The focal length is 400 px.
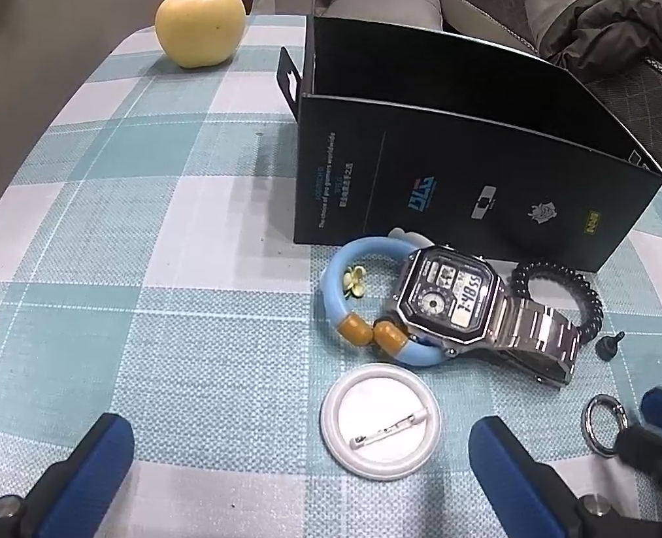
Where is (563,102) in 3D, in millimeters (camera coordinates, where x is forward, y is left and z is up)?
(220, -156, 113)

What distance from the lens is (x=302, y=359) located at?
144 mm

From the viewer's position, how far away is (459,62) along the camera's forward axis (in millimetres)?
218

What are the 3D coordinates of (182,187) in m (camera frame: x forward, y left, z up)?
(0.198, 0.077, 0.044)

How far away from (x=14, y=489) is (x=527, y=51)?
1258 mm

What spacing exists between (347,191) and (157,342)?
3.71 inches

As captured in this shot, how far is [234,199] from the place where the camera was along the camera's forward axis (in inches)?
7.70

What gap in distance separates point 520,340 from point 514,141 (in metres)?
0.07

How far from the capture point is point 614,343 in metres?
0.16

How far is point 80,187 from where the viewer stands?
0.19 meters

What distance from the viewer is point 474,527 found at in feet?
0.36

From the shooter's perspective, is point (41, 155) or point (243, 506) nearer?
point (243, 506)

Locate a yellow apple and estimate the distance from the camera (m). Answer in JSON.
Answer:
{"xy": [200, 26], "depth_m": 0.259}

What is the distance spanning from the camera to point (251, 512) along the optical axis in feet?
0.35

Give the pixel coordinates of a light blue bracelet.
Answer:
[352,296]

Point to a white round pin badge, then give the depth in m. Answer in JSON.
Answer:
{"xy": [381, 430], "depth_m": 0.128}

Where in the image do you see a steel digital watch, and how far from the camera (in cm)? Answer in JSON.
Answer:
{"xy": [457, 304], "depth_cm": 14.4}

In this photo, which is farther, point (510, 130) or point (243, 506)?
point (510, 130)

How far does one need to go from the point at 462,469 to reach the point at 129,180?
213 millimetres

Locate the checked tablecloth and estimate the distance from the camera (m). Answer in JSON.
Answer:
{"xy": [143, 257], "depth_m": 0.167}

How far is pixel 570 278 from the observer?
0.18 meters
